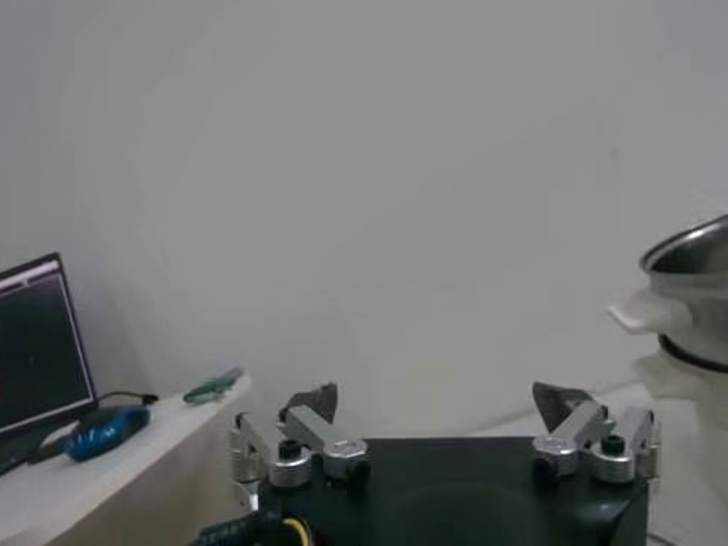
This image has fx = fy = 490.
Judging by eye, the monitor at (x=6, y=358) is 30 inches from the camera.
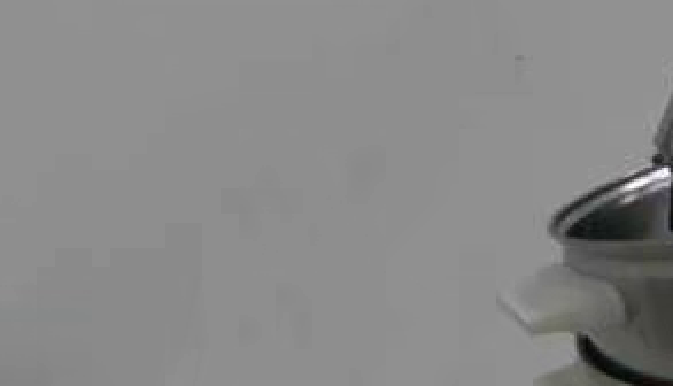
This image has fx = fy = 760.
Judging by eye, the spot at (x=3, y=125) is 27 inches from the camera.
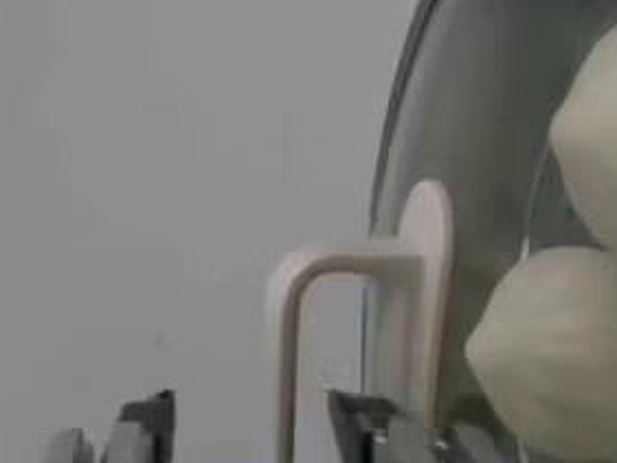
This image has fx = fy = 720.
Judging by eye, the spot at (x=262, y=150) is 20 inches from the camera.
